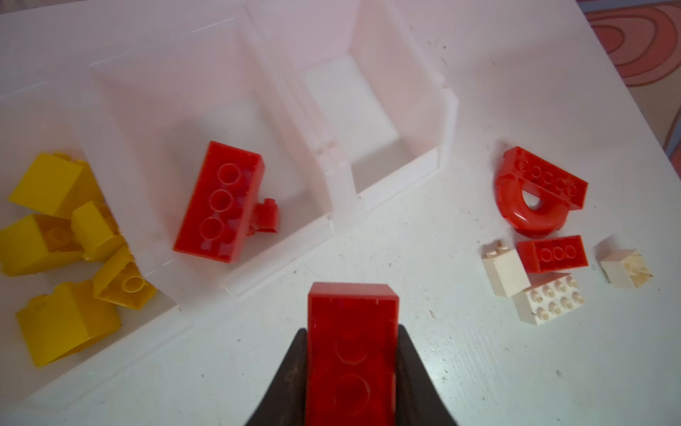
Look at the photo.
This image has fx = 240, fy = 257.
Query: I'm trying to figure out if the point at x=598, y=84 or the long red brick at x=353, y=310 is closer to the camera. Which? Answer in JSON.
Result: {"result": "long red brick at x=353, y=310"}
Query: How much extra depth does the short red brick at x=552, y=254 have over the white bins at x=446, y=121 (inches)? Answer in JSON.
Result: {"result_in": 1.7}
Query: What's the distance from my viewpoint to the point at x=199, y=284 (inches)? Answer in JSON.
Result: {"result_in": 6.3}
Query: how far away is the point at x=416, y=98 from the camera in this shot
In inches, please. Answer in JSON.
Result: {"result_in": 8.9}
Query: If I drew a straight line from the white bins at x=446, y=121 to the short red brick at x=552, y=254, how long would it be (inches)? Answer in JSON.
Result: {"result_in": 7.2}
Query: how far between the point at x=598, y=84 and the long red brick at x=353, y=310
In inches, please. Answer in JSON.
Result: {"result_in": 19.5}
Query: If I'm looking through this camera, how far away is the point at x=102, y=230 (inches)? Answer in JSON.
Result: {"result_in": 6.9}
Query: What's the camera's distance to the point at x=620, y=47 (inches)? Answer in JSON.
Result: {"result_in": 15.6}
